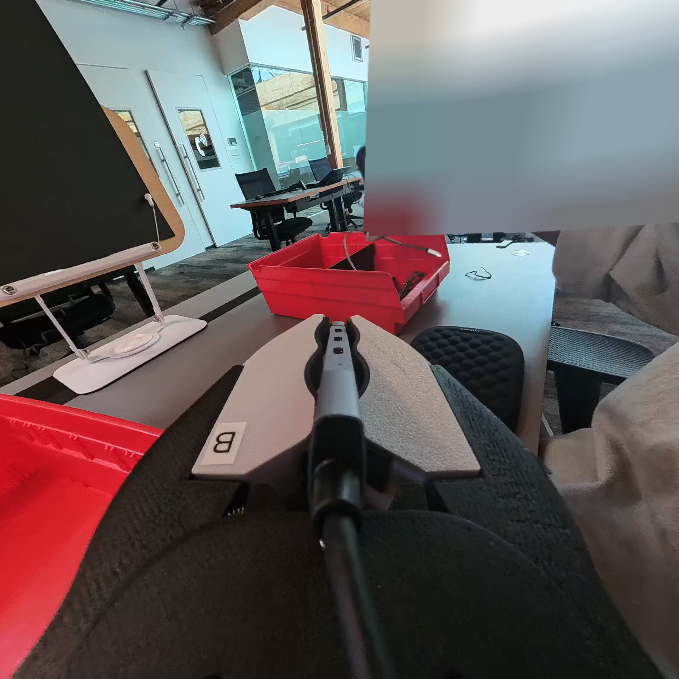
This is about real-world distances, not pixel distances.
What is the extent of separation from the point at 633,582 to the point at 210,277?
3.911 meters

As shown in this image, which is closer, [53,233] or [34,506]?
[34,506]

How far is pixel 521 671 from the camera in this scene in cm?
3.6

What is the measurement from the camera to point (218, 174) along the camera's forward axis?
193.07 inches

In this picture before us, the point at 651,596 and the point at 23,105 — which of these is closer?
the point at 651,596

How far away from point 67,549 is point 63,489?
0.249 feet

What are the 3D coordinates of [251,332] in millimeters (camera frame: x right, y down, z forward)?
(-156, -12, 508)

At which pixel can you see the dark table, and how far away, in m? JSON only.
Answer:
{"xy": [507, 294], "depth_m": 0.468}

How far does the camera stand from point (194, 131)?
4475mm

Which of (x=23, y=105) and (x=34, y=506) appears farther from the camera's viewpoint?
(x=23, y=105)

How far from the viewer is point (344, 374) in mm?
80

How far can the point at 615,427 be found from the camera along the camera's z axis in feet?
0.662

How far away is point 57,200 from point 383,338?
1.820ft

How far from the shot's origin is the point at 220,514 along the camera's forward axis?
5.6 cm

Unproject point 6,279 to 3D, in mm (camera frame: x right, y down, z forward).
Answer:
(-432, -77, 370)

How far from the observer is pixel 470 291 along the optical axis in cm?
49.8

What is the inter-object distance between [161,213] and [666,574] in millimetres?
699

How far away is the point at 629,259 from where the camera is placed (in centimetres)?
26.1

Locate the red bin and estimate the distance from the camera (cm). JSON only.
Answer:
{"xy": [345, 290], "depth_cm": 41.3}
